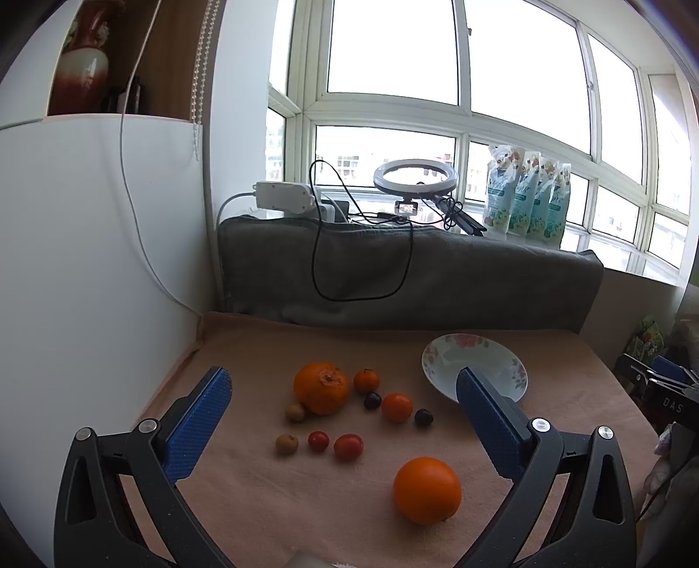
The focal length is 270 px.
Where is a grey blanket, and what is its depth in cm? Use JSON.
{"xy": [437, 275], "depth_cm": 42.6}
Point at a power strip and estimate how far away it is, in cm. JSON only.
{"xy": [284, 196], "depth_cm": 43.4}
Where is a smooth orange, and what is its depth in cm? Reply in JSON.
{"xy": [427, 489], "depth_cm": 17.9}
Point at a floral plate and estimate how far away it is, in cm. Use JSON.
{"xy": [445, 358], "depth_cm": 41.3}
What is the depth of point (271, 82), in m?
0.570
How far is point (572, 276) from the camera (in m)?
0.416
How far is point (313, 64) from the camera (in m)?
0.856
